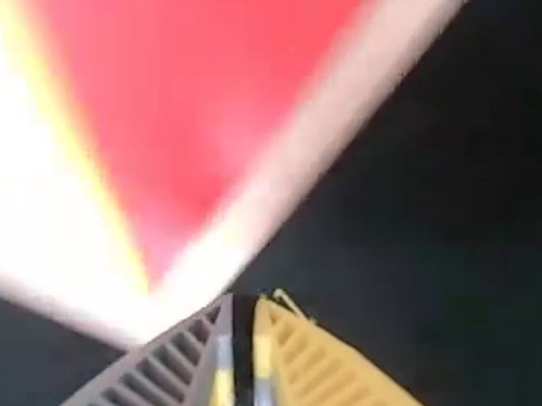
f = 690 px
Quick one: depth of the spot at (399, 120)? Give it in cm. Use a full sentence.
The estimated depth of the spot at (399, 120) from the camera is 13.1 cm.
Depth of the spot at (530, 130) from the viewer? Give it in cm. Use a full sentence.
Along the camera's viewing axis, the spot at (530, 130) is 13.3 cm out.
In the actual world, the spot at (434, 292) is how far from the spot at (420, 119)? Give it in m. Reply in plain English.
Straight-line distance, the spot at (434, 292) to the spot at (420, 119): 0.042 m.
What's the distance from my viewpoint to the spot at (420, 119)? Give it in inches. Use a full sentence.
The spot at (420, 119) sits 5.2 in from the camera.
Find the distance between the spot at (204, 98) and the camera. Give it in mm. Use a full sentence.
The camera is separated from the spot at (204, 98) by 128 mm.
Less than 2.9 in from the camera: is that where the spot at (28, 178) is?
no
